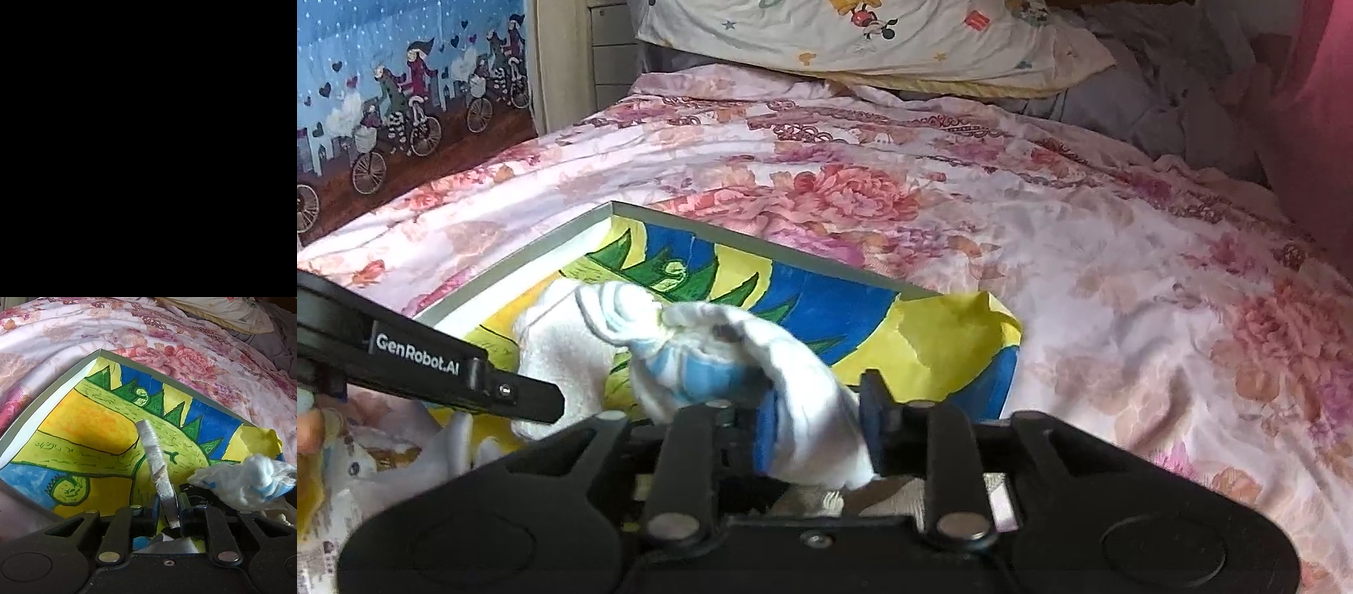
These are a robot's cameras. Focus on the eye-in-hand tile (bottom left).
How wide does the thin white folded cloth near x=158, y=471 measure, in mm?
about 12 millimeters
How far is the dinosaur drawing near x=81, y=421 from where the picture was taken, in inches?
about 8.7 inches
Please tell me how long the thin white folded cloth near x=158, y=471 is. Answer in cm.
about 8.3 centimeters
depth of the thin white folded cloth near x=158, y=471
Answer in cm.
about 13.6 centimeters
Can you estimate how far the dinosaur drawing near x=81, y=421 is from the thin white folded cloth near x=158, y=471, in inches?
about 5.4 inches
